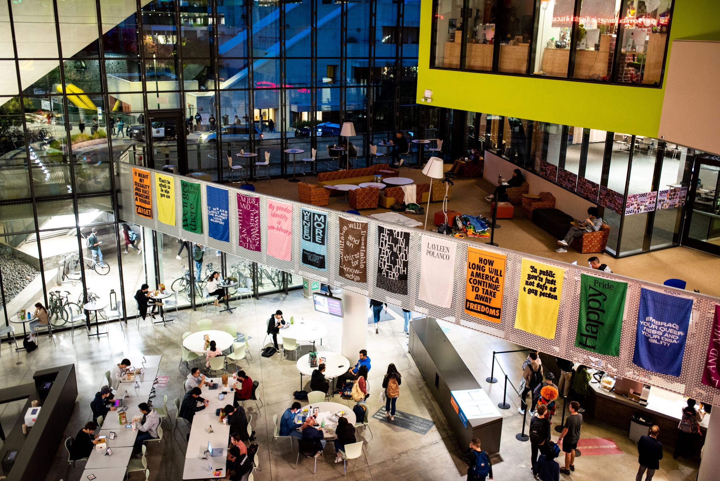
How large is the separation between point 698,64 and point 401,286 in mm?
6521

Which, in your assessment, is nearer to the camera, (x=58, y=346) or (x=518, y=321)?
(x=518, y=321)

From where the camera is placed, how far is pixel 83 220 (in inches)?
711

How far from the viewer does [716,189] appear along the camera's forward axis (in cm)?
1449

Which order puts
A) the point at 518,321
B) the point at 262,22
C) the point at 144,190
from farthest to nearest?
the point at 262,22 → the point at 144,190 → the point at 518,321

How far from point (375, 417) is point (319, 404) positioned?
159 cm

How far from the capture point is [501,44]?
15.0 metres

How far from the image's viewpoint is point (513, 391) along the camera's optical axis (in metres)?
15.5

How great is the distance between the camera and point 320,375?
14508mm

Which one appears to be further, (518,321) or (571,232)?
(571,232)

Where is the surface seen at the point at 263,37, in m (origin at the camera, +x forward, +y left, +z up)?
(20.30, 3.21, 6.74)

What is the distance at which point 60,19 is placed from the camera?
1639cm

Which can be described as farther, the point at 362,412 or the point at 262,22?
the point at 262,22

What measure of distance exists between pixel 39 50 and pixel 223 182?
22.1 feet

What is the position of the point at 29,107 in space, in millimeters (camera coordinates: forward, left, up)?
(16625, 8986, 3626)

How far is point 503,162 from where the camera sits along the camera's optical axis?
21594 mm

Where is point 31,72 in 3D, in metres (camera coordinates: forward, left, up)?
(16.45, 8.82, 4.51)

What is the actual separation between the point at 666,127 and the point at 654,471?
664cm

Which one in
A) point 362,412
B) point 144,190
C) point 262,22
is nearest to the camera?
point 362,412

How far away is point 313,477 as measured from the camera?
41.3ft

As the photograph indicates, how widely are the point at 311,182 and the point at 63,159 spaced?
8.08 m

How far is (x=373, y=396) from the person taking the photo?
15.2 meters

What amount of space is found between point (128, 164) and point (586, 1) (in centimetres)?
1219
